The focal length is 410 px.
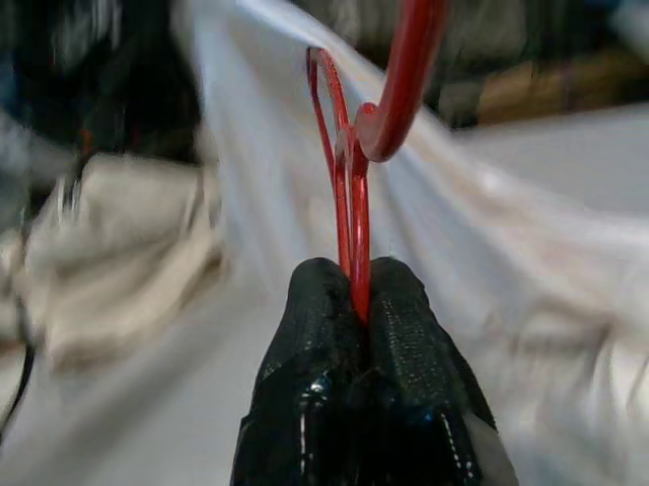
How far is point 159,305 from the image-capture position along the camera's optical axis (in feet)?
1.753

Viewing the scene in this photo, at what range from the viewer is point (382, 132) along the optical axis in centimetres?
5.9

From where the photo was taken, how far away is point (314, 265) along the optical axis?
0.268 feet

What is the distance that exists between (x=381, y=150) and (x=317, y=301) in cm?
2.7

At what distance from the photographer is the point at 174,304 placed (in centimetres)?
52.0

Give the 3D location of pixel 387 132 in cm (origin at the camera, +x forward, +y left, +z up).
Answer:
(5.8, -0.9, 1.5)

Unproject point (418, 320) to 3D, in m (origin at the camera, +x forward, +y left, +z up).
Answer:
(0.067, -0.015, -0.013)

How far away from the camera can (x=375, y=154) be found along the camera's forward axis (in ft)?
0.212

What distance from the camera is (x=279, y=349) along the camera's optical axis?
0.212ft

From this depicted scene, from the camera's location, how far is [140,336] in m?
0.489

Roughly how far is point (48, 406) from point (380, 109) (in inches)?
20.73

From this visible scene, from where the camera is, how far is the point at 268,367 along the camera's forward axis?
0.063 meters
